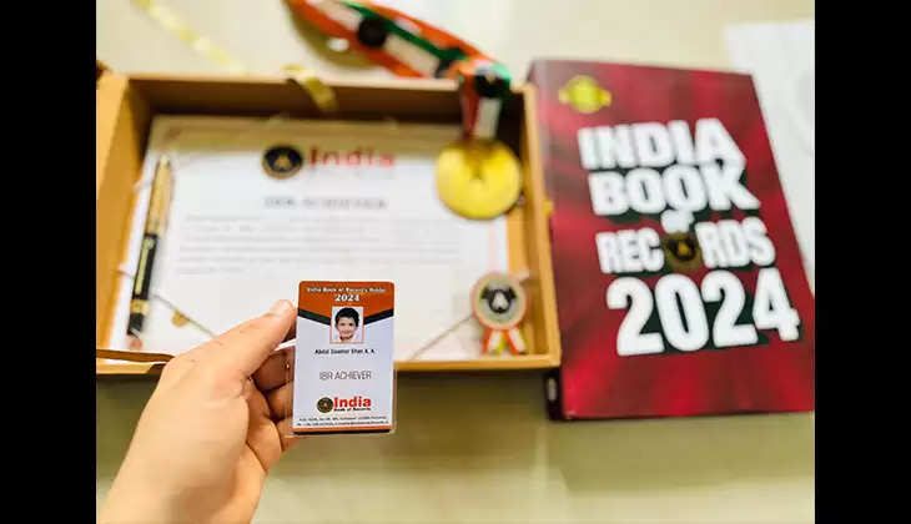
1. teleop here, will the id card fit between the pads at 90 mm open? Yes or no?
Yes
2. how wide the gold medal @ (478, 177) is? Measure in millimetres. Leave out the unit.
64
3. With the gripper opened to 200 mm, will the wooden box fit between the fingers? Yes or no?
No
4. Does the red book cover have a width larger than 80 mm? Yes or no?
Yes
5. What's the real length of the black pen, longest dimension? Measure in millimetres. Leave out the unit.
133
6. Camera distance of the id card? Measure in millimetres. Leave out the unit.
394
